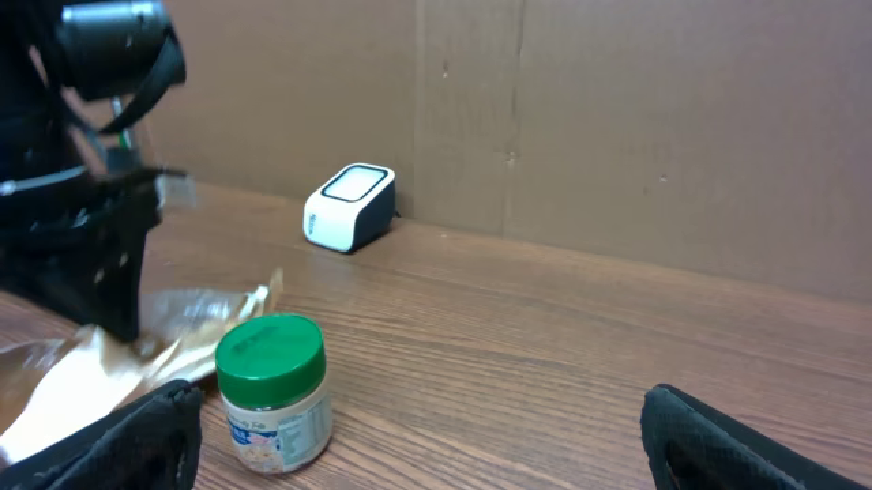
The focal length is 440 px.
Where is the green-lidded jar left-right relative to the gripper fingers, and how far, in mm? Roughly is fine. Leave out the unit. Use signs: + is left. 98
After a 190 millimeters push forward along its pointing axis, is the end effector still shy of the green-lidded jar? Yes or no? No.
